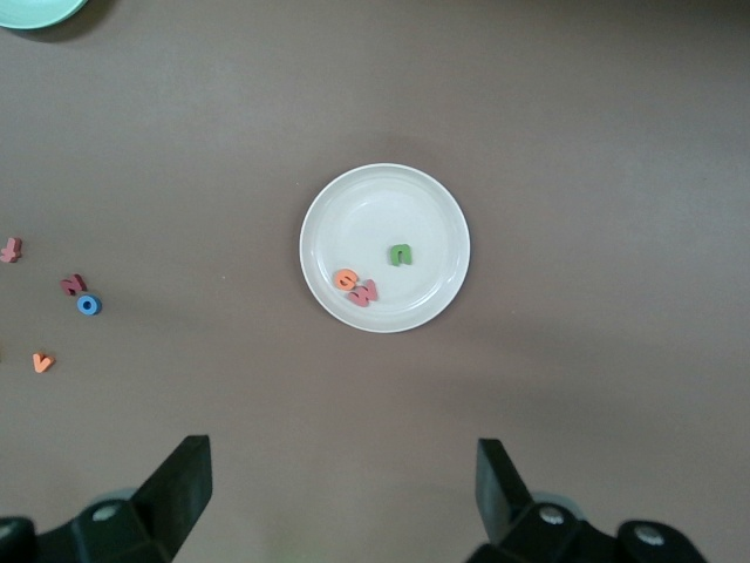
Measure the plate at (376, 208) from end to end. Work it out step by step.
Real size: about 19.9 cm
Edges: (384, 163), (384, 332)
Size in pixels = 332 - 163 = 169 px
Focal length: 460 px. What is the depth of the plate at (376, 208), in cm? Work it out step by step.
Distance from the camera = focal length * real size / size in pixels = 460 * 19.9 / 169 = 54.2 cm
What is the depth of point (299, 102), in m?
0.525
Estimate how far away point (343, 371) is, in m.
0.585
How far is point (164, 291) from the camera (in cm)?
57.2
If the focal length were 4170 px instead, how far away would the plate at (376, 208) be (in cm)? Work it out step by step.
Distance from the camera = focal length * real size / size in pixels = 4170 * 19.9 / 169 = 491.0 cm
